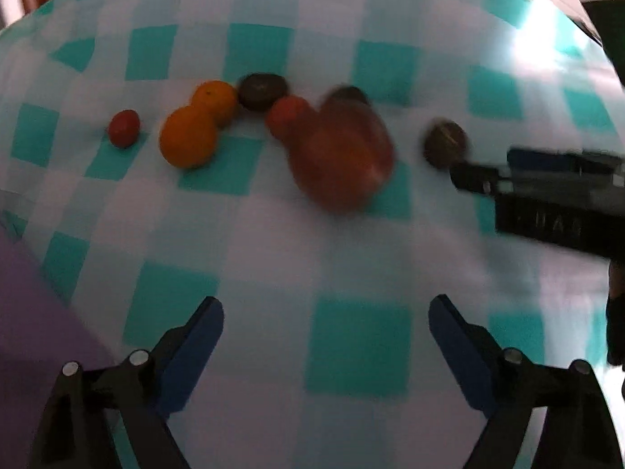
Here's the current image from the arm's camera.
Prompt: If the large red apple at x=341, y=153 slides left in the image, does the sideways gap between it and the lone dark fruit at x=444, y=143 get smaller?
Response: no

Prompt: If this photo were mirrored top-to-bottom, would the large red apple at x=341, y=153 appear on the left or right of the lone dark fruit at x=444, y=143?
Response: left

